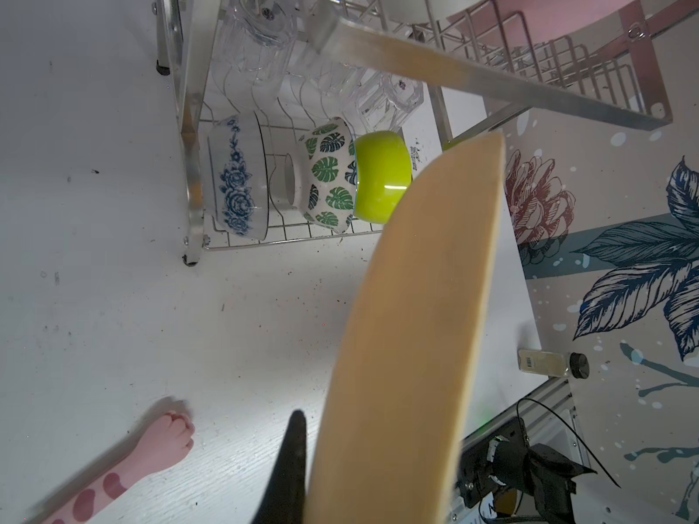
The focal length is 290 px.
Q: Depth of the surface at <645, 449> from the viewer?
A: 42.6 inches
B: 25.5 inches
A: B
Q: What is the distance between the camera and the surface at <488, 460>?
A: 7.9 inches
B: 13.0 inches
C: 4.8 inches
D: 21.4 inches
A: D
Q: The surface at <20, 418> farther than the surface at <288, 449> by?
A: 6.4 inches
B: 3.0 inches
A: A
